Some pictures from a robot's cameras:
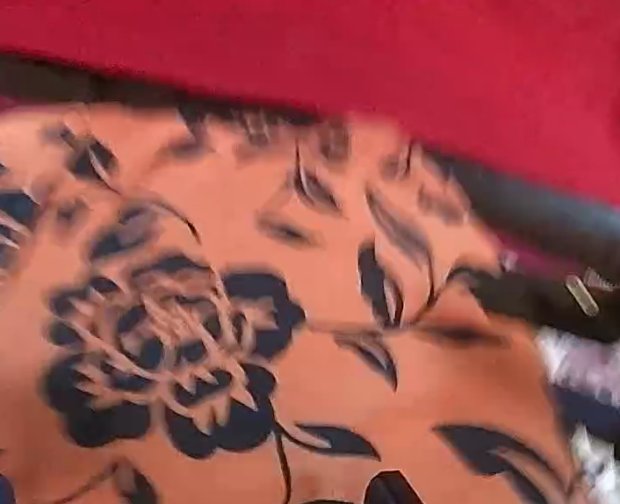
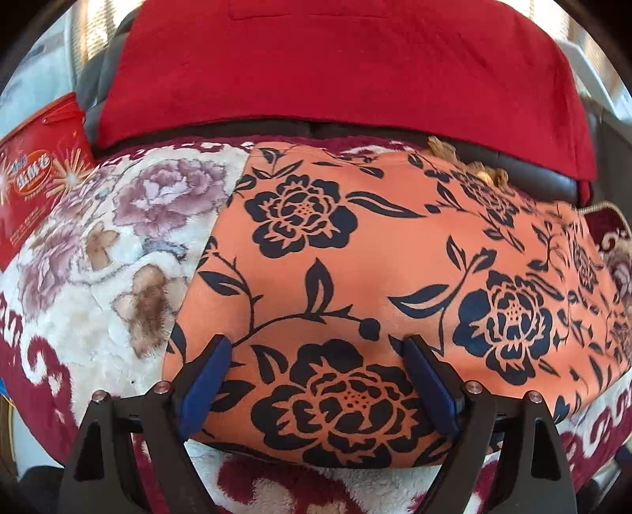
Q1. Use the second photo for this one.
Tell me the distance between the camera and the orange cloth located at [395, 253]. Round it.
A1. around 13cm

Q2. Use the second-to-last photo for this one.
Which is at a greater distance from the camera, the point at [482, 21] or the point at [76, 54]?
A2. the point at [482, 21]

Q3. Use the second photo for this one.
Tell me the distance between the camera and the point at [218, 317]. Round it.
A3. around 12cm

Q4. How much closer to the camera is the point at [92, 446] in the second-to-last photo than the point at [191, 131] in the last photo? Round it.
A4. 21cm

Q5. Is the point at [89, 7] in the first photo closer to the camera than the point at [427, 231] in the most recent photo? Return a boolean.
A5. false

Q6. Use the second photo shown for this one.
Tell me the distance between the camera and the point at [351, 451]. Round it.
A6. around 8cm

